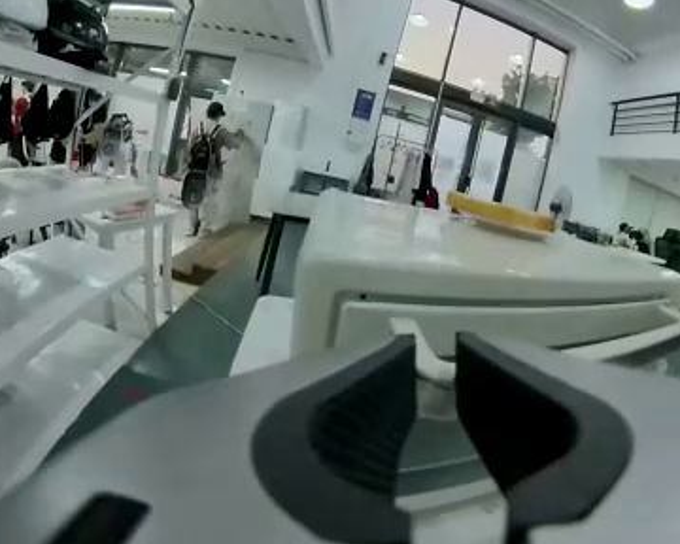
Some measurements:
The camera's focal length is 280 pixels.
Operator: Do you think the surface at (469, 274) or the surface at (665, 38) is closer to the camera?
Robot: the surface at (469, 274)
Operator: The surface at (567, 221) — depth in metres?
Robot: 3.83 m
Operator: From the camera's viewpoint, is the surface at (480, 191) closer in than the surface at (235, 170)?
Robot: no
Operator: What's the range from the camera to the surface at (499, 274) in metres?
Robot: 0.16 m
